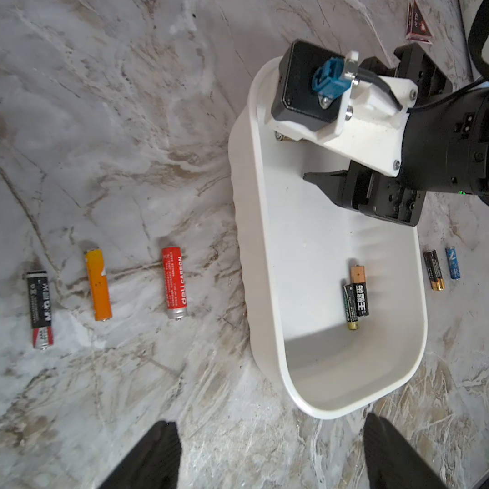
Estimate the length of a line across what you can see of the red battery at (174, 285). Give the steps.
Physical span ≈ 4.8 cm
Opposite edges: (171, 247), (178, 318)
Span in pixels = √((178 - 171)² + (318 - 247)²) = 71 px
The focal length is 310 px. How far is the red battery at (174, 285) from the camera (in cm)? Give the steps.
Depth = focal length × physical span / span in pixels = 310 × 4.8 / 71 = 21.0 cm
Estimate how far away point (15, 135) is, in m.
0.187
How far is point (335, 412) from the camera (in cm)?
21.7
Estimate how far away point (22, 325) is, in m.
0.181
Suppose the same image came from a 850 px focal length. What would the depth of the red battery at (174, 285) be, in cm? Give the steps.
Depth = focal length × physical span / span in pixels = 850 × 4.8 / 71 = 57.5 cm
